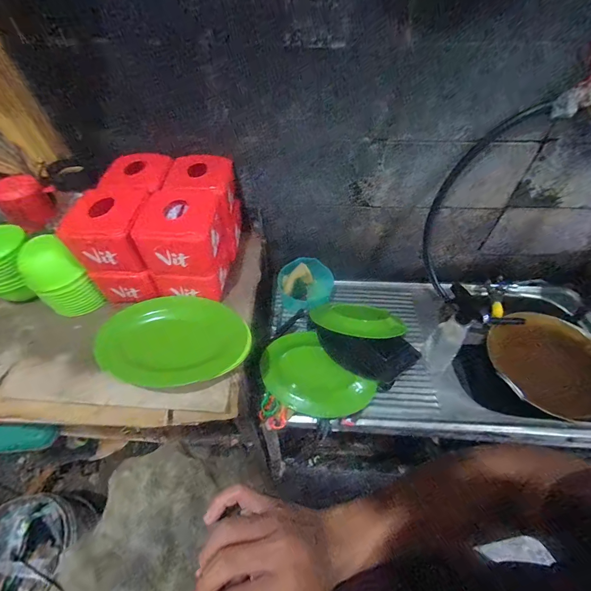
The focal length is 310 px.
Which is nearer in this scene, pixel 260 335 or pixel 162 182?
pixel 162 182

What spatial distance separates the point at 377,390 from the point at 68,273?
0.652 metres

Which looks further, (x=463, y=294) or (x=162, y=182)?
(x=463, y=294)

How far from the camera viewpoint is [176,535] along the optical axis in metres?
0.317

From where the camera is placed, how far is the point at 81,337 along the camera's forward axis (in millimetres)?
568

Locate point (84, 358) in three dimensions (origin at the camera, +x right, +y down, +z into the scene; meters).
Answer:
(-0.366, 0.109, 0.546)

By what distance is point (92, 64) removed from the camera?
1.830 ft

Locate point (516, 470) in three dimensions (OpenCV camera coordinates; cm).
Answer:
(43.3, 34.3, 61.7)

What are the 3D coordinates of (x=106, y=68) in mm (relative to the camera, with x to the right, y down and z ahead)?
(-341, -408, 566)

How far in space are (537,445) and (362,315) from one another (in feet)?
1.471

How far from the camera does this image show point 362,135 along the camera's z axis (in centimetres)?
61.8

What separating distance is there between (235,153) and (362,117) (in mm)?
266

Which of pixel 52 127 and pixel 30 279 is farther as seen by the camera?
pixel 52 127

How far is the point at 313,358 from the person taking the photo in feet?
2.351

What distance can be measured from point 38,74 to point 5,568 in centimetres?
123.2

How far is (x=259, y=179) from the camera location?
0.694m

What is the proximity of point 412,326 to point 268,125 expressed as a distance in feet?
1.871

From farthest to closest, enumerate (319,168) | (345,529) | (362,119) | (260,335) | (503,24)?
(260,335) → (319,168) → (362,119) → (503,24) → (345,529)

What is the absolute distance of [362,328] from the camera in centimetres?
72.9

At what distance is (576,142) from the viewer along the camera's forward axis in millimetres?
576

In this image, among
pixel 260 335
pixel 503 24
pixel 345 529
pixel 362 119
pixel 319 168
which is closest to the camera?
pixel 345 529

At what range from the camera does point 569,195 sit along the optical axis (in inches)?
26.01

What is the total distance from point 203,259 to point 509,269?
0.777m
